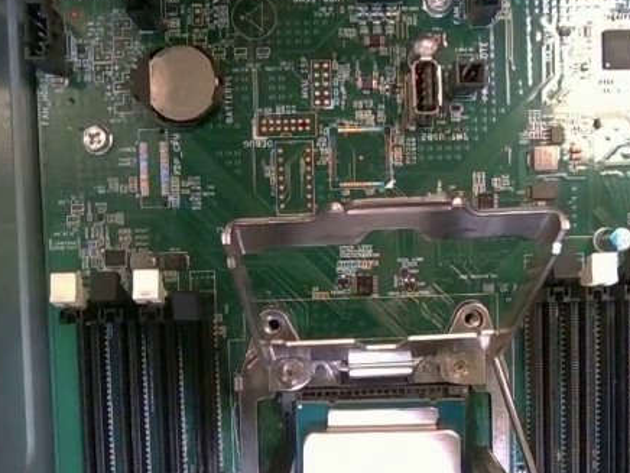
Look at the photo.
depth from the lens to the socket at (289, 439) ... 15.1cm
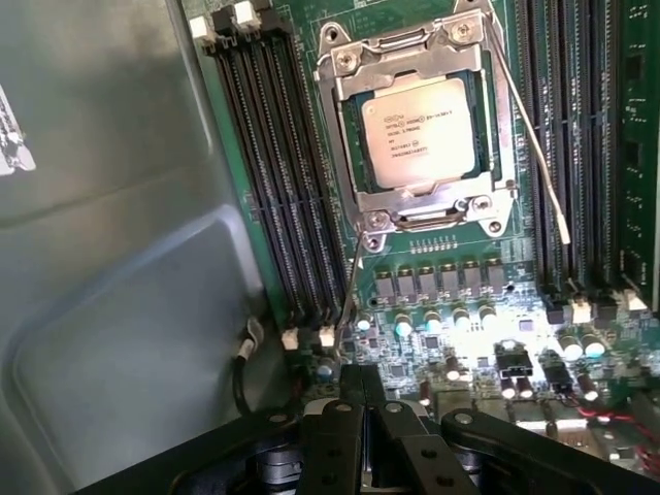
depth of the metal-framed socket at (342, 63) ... 16.9cm
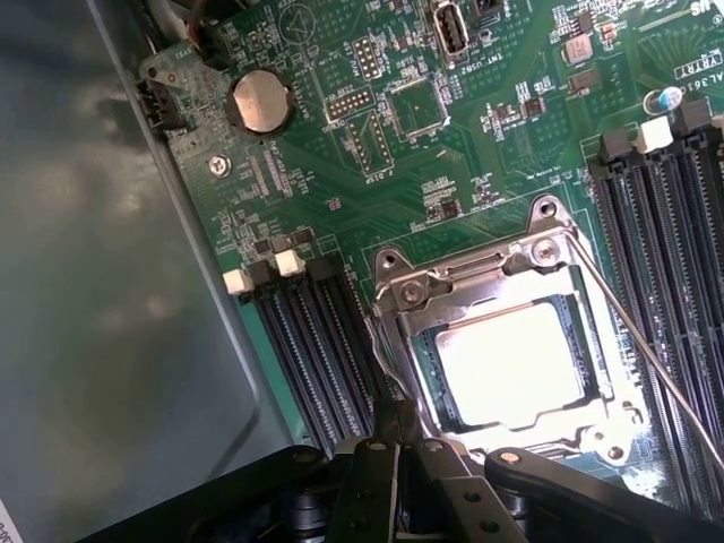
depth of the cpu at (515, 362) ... 15.6cm
